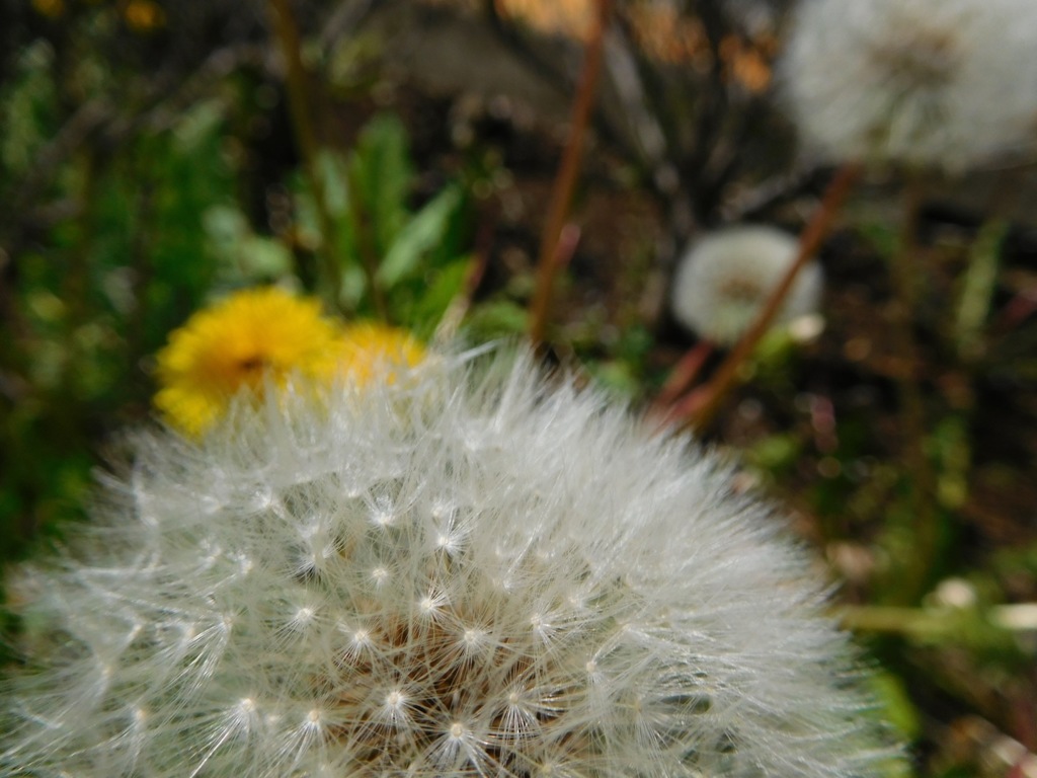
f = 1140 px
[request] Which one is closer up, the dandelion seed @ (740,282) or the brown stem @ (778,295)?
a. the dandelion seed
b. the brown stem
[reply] b.
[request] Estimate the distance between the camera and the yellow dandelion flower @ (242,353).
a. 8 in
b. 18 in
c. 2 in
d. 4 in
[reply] a.
